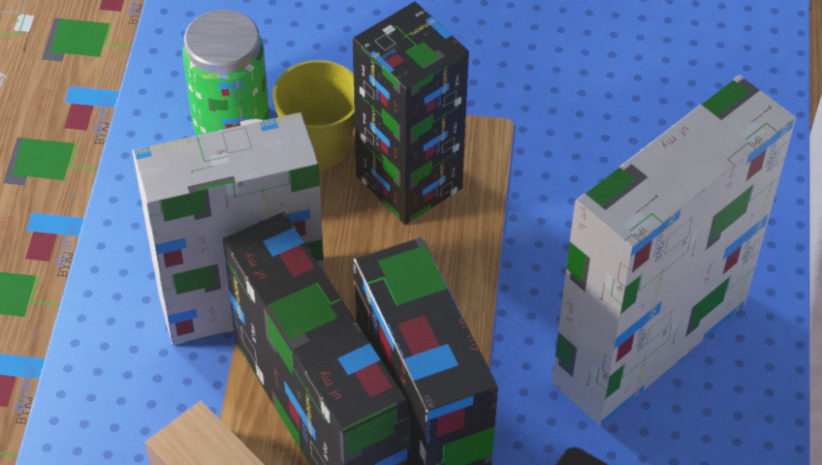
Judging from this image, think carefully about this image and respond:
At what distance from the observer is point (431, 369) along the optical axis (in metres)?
1.495

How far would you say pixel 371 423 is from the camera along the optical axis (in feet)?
4.972

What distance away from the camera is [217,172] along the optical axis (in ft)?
5.190

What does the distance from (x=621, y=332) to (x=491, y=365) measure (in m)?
0.190

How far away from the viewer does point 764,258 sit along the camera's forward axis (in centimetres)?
180.6

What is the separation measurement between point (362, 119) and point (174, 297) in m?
0.249

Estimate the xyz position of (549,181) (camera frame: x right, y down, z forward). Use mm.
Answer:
(136, -50, 1858)

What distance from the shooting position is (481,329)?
1.755m

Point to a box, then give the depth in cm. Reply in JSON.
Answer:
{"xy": [668, 247], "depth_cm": 152.8}

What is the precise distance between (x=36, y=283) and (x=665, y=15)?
113.7 cm

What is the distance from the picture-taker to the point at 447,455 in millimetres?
1544

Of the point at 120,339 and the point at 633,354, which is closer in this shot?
the point at 633,354

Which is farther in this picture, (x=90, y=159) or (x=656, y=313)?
(x=90, y=159)

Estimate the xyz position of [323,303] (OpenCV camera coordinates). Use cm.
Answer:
(-7.3, 5.9, 157.0)

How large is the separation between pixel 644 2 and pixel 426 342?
0.636 m

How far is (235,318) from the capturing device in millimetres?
1699

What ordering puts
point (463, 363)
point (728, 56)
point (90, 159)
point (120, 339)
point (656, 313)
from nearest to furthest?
point (463, 363)
point (656, 313)
point (120, 339)
point (728, 56)
point (90, 159)

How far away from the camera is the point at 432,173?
1791mm
